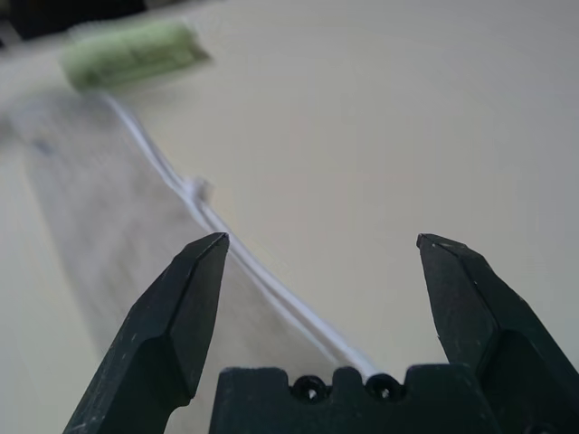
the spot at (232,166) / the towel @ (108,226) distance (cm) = 12.2
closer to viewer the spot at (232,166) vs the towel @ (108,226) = towel @ (108,226)
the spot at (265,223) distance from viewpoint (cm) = 29.4
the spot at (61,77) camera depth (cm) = 47.7
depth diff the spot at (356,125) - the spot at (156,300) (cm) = 30.0
